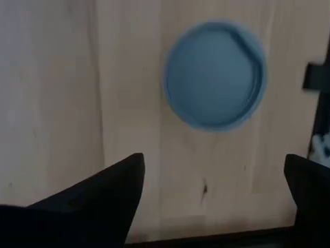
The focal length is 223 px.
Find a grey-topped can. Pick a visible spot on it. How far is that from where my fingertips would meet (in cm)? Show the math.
Where the fingertips would meet: at (218, 165), depth: about 11.0 cm
Grey-topped can: at (214, 76), depth: about 12.6 cm
Forward = object depth - fingertip depth = 12.6 - 11.0 = 1.6 cm
Right of the fingertips: about -0.1 cm
Down from the fingertips: about -4.7 cm
Straight-line distance = sqrt(forward^2 + right^2 + down^2) = sqrt(1.6^2 + (-0.1)^2 + (-4.7)^2) = 5.0 cm
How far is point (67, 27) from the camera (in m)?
0.151
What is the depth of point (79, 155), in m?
0.176
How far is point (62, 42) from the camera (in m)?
0.153
